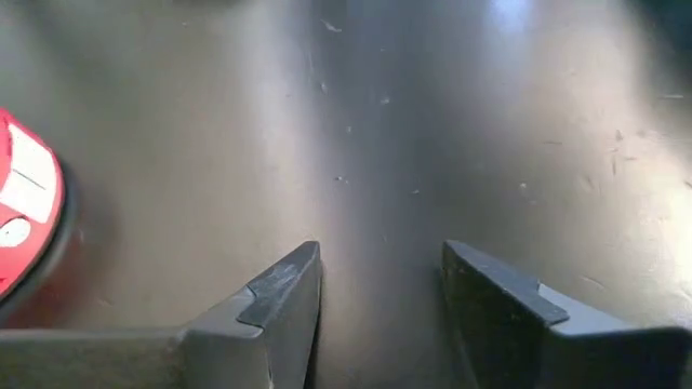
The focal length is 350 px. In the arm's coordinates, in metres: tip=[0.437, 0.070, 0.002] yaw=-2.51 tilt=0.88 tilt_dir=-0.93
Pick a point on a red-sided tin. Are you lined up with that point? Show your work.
Red-sided tin: at (22, 217)
Where the gripper would land if lowered straight down: (381, 264)
Error right in the image ~ -0.107 m
Error up in the image ~ 0.006 m
Image right, in the arm's axes = (cos(yaw), sin(yaw)) = (cos(-2.51), sin(-2.51)) = (-0.807, -0.590)
Image up, in the arm's axes = (-sin(yaw), cos(yaw)) = (0.590, -0.807)
Move = error right * image right + error up * image up = -0.107 * (-0.807, -0.590) + 0.006 * (0.590, -0.807) = (0.090, 0.058) m
Goal = tip + move = (0.437, 0.070) + (0.090, 0.058) = (0.527, 0.128) m
Length of the move = sqrt(0.090**2 + 0.058**2) = 0.107 m
Lined up (within 0.02 m)? 0.107 >= 0.02, so no
